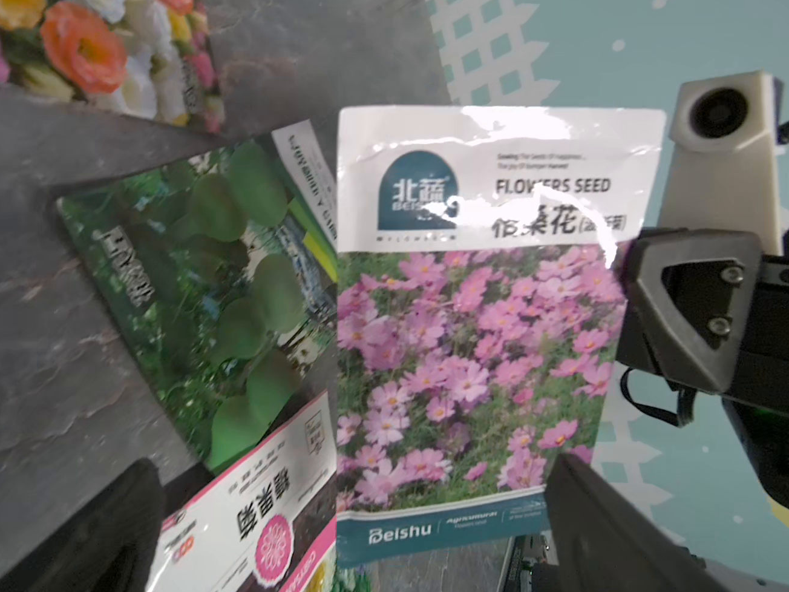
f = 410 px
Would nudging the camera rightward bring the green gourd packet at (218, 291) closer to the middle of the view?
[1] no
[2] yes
1
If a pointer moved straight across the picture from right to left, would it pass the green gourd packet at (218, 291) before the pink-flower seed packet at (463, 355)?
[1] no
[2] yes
1
